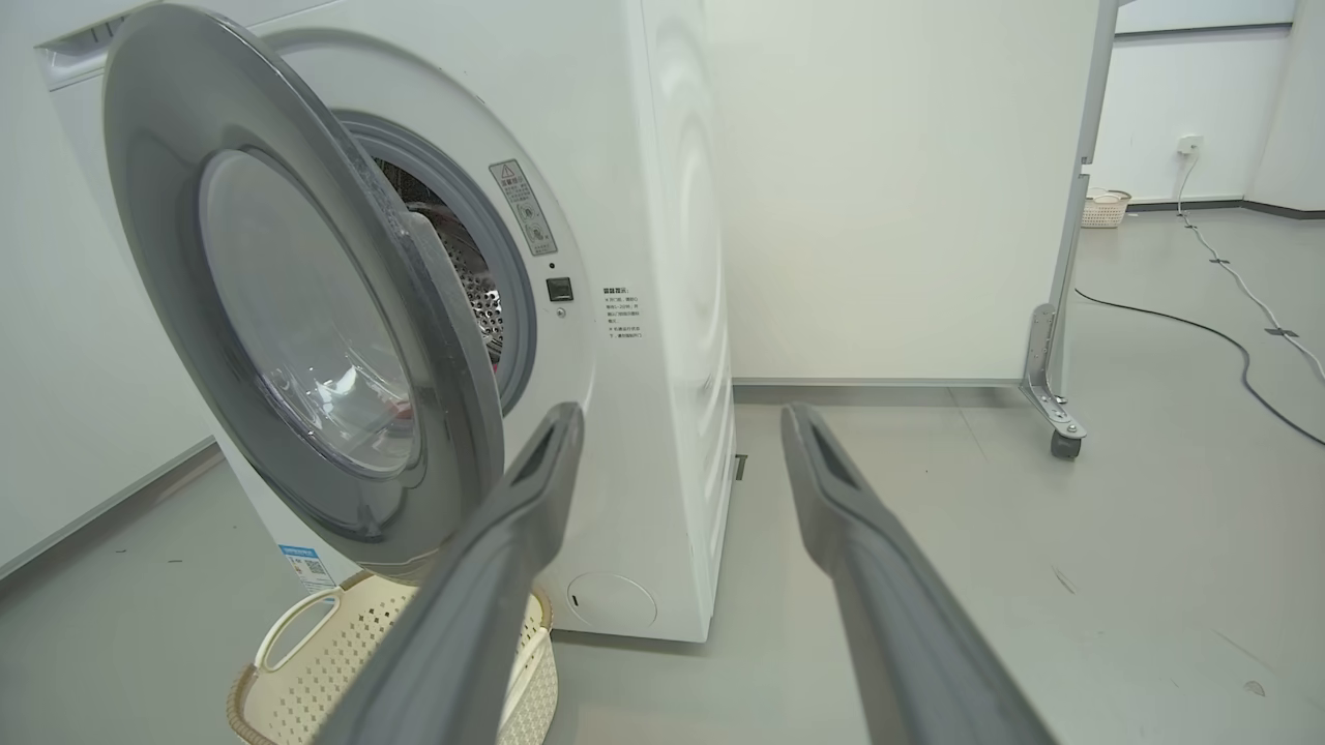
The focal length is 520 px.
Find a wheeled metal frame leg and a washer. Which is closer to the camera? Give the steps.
Wheeled metal frame leg: at (1069, 433), depth ≈ 84.1 cm
Washer: at (522, 110), depth ≈ 35.7 cm
Depths: 35.7 < 84.1
Closer to the camera: washer
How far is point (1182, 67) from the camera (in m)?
2.010
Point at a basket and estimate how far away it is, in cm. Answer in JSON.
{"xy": [283, 699], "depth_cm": 49.4}
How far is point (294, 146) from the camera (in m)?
0.273
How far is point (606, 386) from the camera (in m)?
0.449
